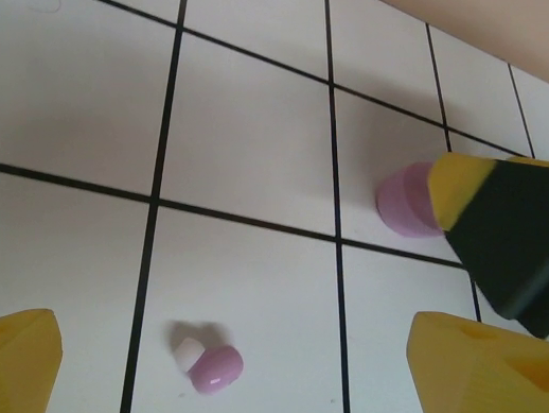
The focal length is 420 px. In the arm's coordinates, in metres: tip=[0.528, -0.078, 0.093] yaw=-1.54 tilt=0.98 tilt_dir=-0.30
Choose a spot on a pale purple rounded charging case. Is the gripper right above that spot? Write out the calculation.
Pale purple rounded charging case: at (403, 194)
Going straight down, the gripper lands at: (139, 350)
Gap right in the image ≈ 0.130 m
Gap up in the image ≈ 0.079 m
Image right, in the arm's axes = (cos(yaw), sin(yaw)) = (cos(-1.54), sin(-1.54)) = (0.031, -1.000)
Image up, in the arm's axes = (-sin(yaw), cos(yaw)) = (1.000, 0.031)
Move = gap right · image right + gap up · image up = 0.130 · (0.031, -1.000) + 0.079 · (1.000, 0.031) = (0.083, -0.128) m
New position = tip + move = (0.528, -0.078) + (0.083, -0.128) = (0.611, -0.206) m
Distance to move = √(0.083² + (-0.128)²) = 0.153 m
Lined up (within 0.02 m)? 0.153 ≥ 0.02, so no
